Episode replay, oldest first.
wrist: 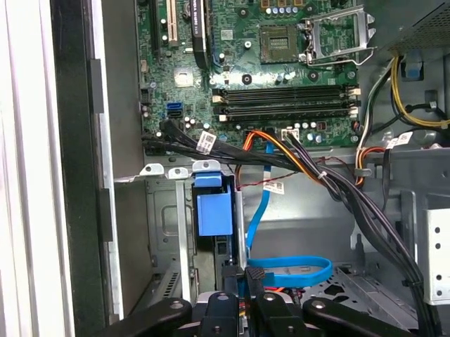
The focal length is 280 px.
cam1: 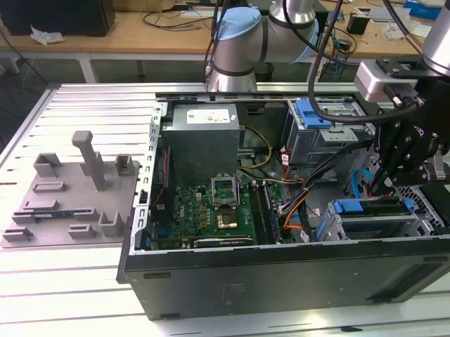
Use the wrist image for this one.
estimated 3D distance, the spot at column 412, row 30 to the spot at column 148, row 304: 13.3 inches.
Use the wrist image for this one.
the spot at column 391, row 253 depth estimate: 8.2 inches.
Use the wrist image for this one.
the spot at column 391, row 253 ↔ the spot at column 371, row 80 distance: 8.3 inches.
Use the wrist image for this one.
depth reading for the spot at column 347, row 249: 13.2 inches.
